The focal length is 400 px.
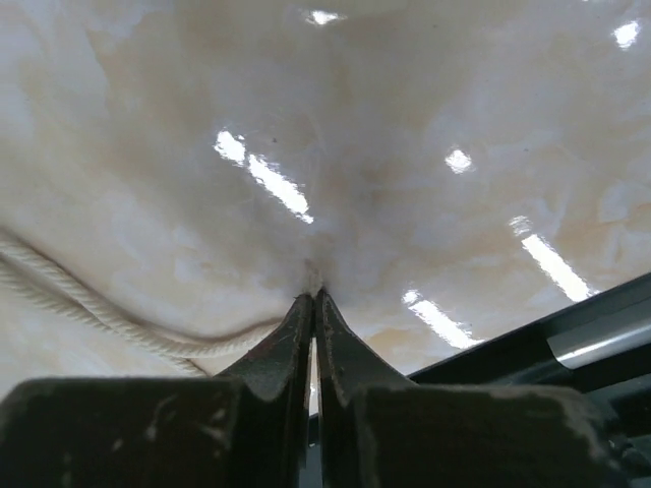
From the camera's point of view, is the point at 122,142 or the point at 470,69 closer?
the point at 470,69

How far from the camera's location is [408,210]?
0.12 metres

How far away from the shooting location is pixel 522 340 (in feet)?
0.49

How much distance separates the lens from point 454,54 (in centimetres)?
9.2

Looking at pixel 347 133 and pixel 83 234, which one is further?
pixel 83 234

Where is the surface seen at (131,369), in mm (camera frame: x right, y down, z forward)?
(-100, 63, 203)

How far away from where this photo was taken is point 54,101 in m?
0.12

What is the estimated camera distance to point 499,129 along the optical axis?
0.10m

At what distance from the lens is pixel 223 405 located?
1.27 inches

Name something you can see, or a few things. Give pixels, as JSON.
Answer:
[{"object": "white cord", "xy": [103, 305]}]

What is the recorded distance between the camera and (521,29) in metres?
0.09

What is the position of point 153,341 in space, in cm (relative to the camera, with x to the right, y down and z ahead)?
(-7.9, 4.3, 18.2)

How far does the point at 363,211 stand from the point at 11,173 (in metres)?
0.12

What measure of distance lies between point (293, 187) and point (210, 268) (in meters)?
0.05

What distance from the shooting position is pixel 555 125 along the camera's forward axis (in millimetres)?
98

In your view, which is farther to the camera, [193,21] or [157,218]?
[157,218]

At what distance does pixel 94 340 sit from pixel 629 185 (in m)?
0.22
